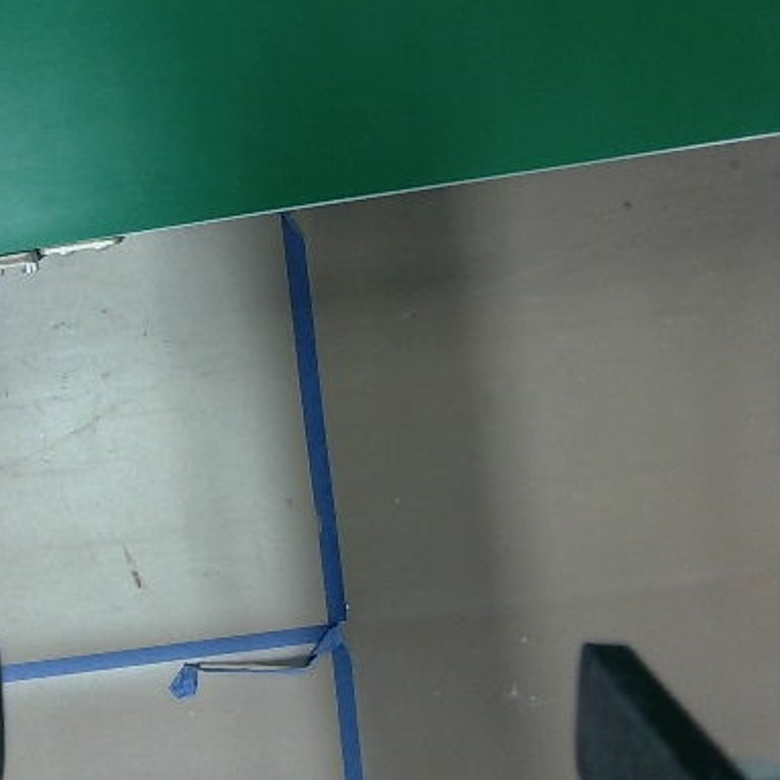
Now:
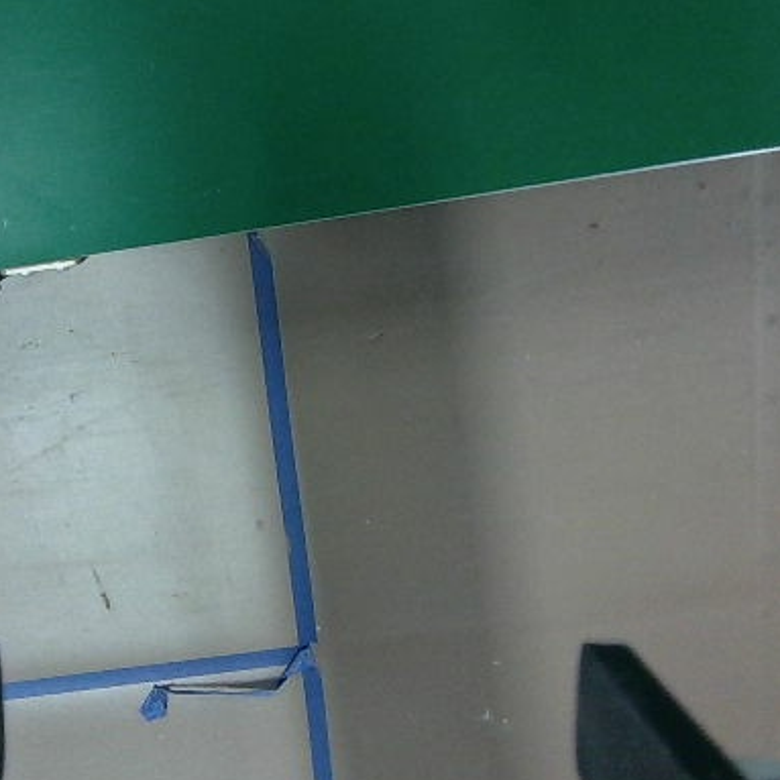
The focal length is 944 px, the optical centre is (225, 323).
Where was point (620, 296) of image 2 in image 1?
[652, 275]
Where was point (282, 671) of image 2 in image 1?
[311, 648]
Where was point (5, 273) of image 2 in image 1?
[43, 253]
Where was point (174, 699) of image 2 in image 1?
[204, 677]
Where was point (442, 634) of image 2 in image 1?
[471, 612]
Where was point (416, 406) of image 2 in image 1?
[447, 386]
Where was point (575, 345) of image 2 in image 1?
[606, 324]
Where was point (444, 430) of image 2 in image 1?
[475, 410]
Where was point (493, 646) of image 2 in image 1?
[522, 624]
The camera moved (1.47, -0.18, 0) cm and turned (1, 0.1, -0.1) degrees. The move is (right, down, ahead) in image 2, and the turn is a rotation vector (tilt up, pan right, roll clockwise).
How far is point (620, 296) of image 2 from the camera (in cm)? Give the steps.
Match in image 1: (652, 275)
Lens distortion: small
With the camera's turn undone = (652, 275) rotated by (-1, -0.1, 0.1) degrees = (650, 292)
Shift in x = 650 - 620 = 30 px
Pixels from centre = 650 - 225 = 425 px
Depth = (focal length * move right - pixels from centre * move ahead) / shift = (944 * 1.47 - 425 * 0) / 30 = (1387.68 - 0) / 30 = 1387.68 / 30 = 46.3 cm
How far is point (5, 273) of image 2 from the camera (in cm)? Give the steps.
Match in image 1: (43, 253)
Lens distortion: small
With the camera's turn undone = (43, 253) rotated by (-1, -0.1, 0.1) degrees = (42, 269)
Shift in x = 42 - 5 = 37 px
Pixels from centre = 42 - 225 = -183 px
Depth = (focal length * move right - pixels from centre * move ahead) / shift = (944 * 1.47 - (-183) * 0) / 37 = (1387.68 - 0) / 37 = 1387.68 / 37 = 37.5 cm
